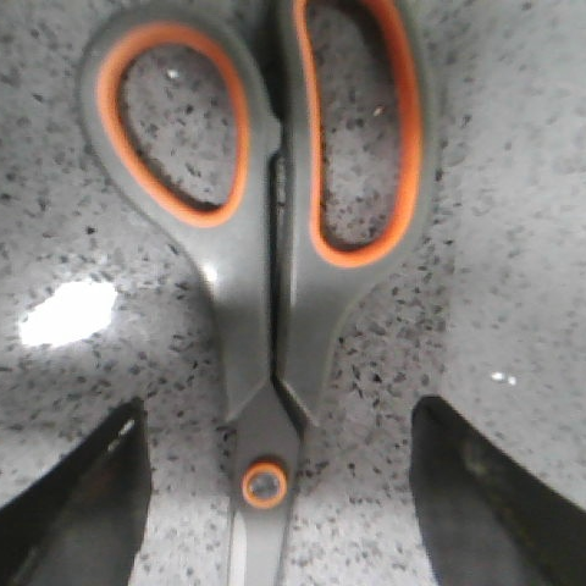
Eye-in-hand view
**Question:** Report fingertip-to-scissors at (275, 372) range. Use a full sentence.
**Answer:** Right now, the scissors at (275, 372) are 1.0 inches from the gripper tips.

